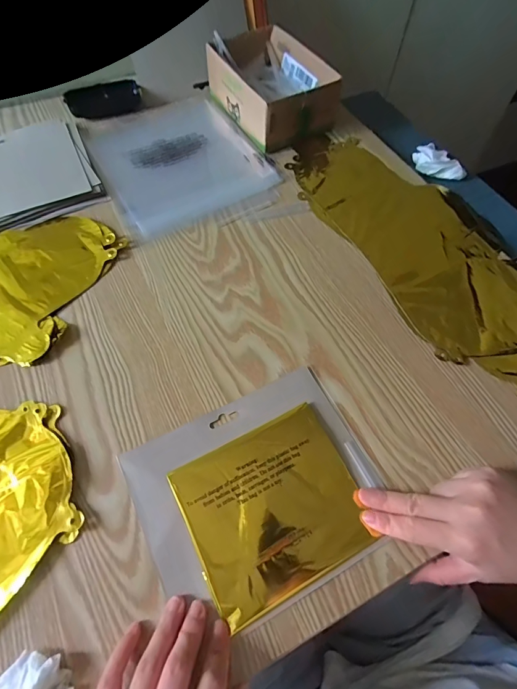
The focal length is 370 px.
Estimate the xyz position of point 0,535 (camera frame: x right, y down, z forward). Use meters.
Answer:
(-0.208, 0.154, 0.302)

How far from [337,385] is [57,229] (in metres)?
0.388

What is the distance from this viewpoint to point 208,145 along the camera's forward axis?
559mm

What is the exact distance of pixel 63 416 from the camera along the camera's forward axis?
1.157 ft

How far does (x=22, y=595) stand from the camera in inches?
11.22

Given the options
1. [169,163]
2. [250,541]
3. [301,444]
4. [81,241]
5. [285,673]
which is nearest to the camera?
[250,541]

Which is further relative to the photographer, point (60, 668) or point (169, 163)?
point (169, 163)

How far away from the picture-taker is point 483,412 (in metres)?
0.357

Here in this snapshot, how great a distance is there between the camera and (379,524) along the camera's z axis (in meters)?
0.297

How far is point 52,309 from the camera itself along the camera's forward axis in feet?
1.348

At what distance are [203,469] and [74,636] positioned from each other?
5.71 inches

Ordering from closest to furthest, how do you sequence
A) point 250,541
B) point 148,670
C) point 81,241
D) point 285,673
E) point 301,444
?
1. point 148,670
2. point 250,541
3. point 301,444
4. point 285,673
5. point 81,241

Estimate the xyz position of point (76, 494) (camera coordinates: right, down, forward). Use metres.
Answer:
(-0.154, 0.127, 0.318)

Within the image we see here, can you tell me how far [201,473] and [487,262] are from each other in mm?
405

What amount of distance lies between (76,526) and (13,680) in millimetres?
96

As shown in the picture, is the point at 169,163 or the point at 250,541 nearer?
the point at 250,541

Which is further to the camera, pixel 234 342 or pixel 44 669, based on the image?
pixel 234 342

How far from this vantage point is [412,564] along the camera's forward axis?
0.293 m

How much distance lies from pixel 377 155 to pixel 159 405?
0.468m

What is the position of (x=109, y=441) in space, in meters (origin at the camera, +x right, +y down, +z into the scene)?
(-0.136, 0.088, 0.341)

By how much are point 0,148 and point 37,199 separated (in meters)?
0.119

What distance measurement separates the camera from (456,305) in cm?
40.6

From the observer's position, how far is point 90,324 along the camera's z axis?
1.326 ft
